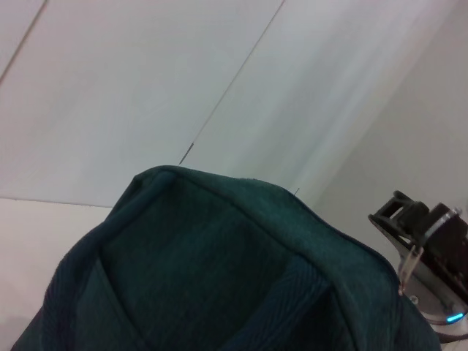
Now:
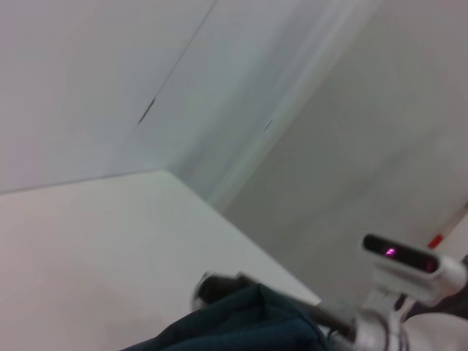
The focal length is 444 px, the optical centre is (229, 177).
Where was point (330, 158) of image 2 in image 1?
[361, 228]
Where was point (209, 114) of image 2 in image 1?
[241, 166]
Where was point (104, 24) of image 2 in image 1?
[160, 68]
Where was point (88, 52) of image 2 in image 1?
[147, 89]
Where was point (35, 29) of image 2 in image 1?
[113, 64]
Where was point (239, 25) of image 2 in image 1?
[264, 85]
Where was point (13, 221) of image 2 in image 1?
[82, 223]
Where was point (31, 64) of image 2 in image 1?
[108, 92]
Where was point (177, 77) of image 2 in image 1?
[213, 123]
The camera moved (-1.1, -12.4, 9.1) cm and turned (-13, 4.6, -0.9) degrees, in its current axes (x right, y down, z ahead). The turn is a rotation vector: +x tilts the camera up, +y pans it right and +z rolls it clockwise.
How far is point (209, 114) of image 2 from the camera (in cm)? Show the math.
In image 1: (241, 166)
Lens distortion: small
Corrected for the turn = (241, 166) rotated by (13, -4.6, 0.9) degrees = (206, 63)
Parallax in y = 63 - 114 = -51 px
Pixels from centre = 63 - 177 = -114 px
Depth = (focal length * move down - pixels from centre * move ahead) / parallax = (444 * (-12.4) - (-114) * 9.1) / (-51) = (-5505.6 - (-1037.4)) / (-51) = -4468.2 / (-51) = 87.6 cm
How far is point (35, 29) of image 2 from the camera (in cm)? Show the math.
In image 1: (113, 64)
Lens distortion: small
Corrected for the turn = (113, 64) rotated by (13, -4.6, 0.9) degrees = (64, -59)
Parallax in y = -59 - 29 = -88 px
Pixels from centre = -59 - 177 = -236 px
Depth = (focal length * move down - pixels from centre * move ahead) / parallax = (444 * (-12.4) - (-236) * 9.1) / (-88) = (-5505.6 - (-2147.6)) / (-88) = -3358 / (-88) = 38.2 cm
